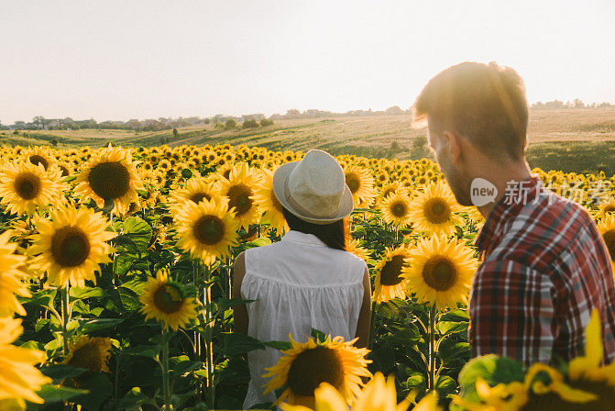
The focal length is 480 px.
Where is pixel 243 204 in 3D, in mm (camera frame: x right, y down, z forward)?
(-569, -14, 4227)

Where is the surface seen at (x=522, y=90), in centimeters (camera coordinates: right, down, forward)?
(99, -53, 219)

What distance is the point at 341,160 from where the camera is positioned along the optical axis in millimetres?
12853

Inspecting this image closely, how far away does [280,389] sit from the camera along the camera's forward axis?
228 cm

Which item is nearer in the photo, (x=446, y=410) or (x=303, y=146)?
(x=446, y=410)

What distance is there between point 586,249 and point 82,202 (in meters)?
3.95

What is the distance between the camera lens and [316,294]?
3.05 metres

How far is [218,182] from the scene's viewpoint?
451cm

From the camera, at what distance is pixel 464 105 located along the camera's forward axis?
2.15 metres

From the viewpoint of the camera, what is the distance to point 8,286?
165cm

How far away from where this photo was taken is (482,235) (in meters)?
2.17

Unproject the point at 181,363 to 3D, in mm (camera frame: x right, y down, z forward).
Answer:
(-749, 941, 2874)

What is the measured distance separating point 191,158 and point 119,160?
747 cm

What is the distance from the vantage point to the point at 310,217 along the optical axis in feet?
10.4

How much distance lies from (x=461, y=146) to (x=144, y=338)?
141 inches

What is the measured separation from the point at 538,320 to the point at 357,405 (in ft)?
3.73

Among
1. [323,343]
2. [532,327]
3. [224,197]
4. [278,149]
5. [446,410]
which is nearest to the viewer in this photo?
[532,327]

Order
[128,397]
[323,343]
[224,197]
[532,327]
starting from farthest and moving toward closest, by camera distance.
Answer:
[224,197] > [128,397] > [323,343] > [532,327]

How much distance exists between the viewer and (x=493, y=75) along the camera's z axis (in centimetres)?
215

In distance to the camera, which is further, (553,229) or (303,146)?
(303,146)

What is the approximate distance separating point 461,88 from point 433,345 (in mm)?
2652

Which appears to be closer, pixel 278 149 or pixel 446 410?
pixel 446 410

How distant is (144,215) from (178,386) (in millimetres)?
3061
